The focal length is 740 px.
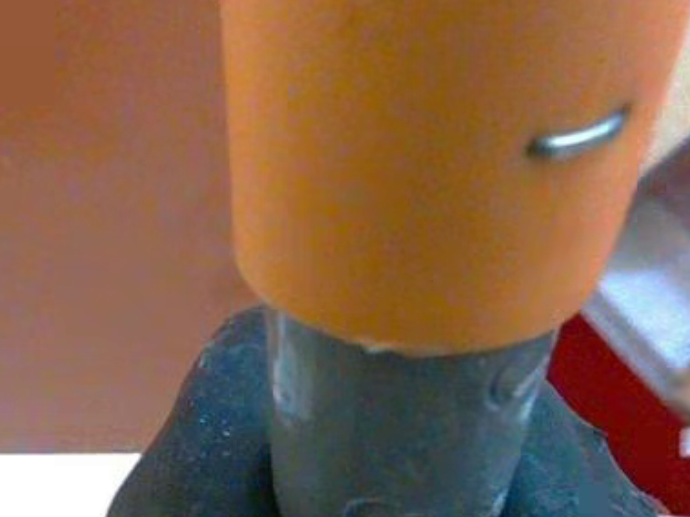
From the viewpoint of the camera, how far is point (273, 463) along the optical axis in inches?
2.41

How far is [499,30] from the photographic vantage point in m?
0.046

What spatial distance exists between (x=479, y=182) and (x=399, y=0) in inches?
0.52

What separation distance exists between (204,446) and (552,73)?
40mm

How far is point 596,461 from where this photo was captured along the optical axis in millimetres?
66

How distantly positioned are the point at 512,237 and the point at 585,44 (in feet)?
0.045

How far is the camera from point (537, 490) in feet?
0.206

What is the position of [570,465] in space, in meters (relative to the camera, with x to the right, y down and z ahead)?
(0.020, 0.018, 0.065)

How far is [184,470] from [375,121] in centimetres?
3.3

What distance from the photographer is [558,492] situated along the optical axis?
62mm

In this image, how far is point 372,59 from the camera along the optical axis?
0.158 ft

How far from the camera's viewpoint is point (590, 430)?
0.071 metres

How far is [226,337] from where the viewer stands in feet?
0.249

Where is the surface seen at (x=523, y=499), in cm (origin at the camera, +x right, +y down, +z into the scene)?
(1.5, 2.0, 6.2)

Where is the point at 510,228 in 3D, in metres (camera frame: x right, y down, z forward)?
(0.012, -0.002, 0.054)

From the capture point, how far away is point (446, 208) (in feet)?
0.172
